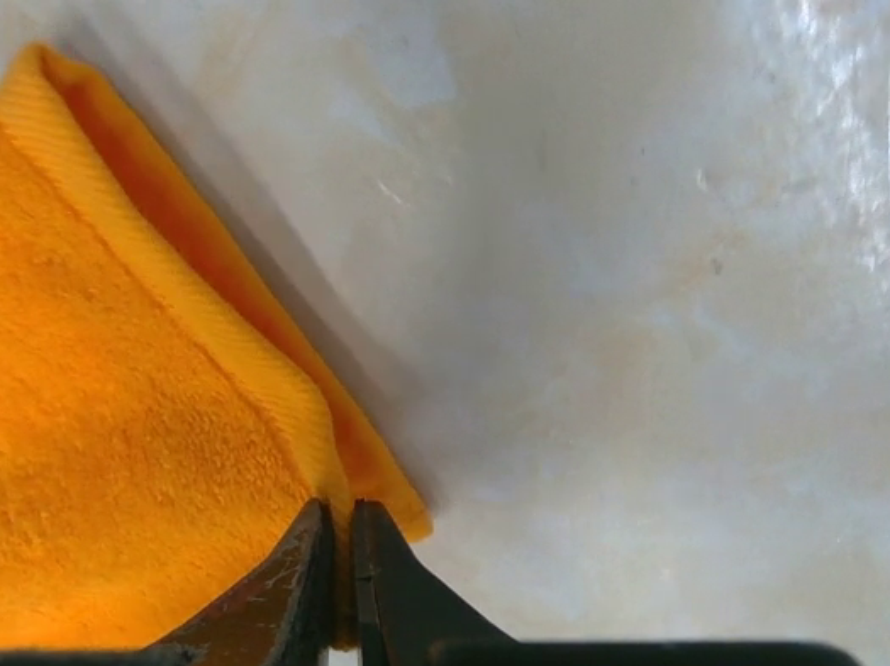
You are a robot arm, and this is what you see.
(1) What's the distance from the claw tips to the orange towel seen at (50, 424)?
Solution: Looks like 8 cm.
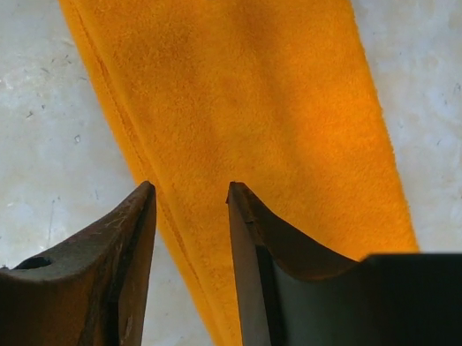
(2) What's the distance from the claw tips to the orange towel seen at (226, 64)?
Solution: Looks like 6 cm.
